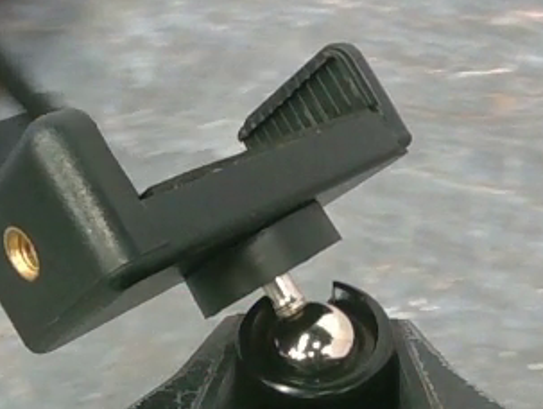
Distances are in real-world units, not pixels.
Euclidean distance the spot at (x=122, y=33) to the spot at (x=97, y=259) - 41 cm
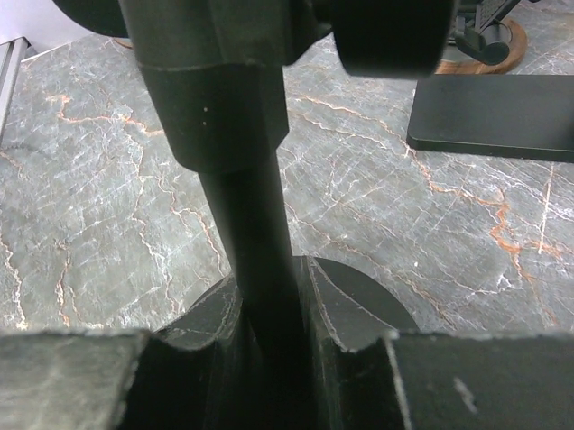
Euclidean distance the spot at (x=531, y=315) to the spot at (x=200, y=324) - 15 cm
